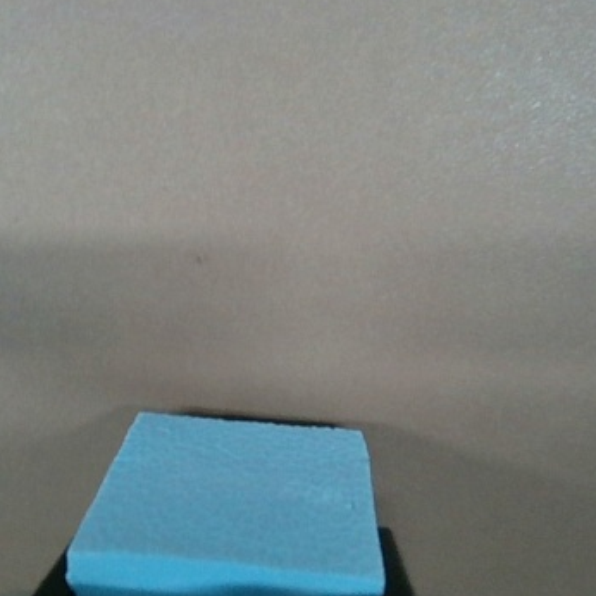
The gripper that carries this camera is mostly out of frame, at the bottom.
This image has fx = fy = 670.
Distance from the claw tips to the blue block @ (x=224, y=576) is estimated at 4.4 centimeters.
